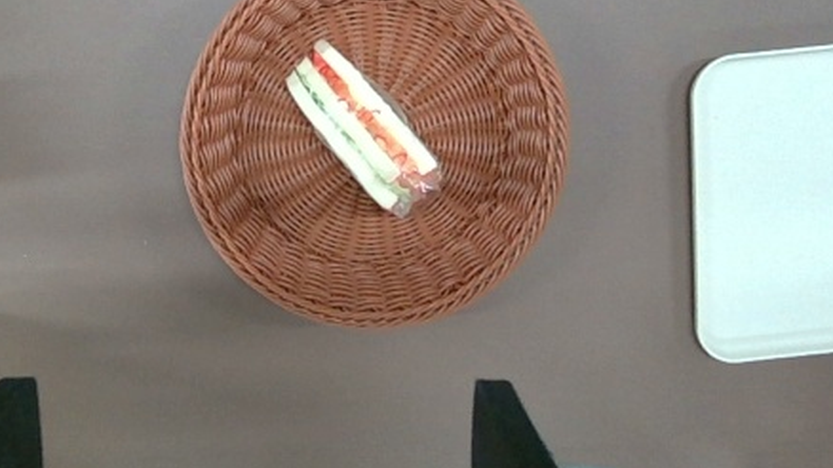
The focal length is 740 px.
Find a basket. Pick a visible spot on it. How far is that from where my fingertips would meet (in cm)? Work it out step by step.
Where the fingertips would meet: pixel (262, 390), depth ≈ 16.3 cm
Basket: pixel (253, 238), depth ≈ 59.4 cm
Ahead = object depth − fingertip depth = 59.4 − 16.3 = 43.1 cm
Right of the fingertips ≈ -3.9 cm
Down from the fingertips ≈ 1.5 cm
Straight-line distance = √(ahead² + right² + down²) = √(43.1² + (-3.9)² + 1.5²) = 43.3 cm
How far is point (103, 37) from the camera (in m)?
0.601
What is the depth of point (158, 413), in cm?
65.0
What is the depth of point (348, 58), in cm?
58.8
